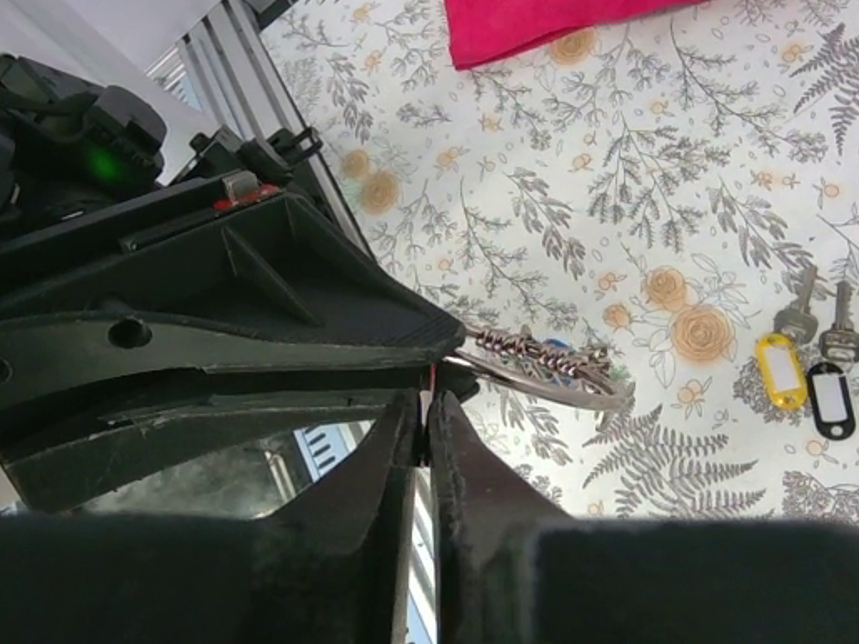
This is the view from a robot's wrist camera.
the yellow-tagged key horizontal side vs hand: Right.
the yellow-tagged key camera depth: 419 millimeters.
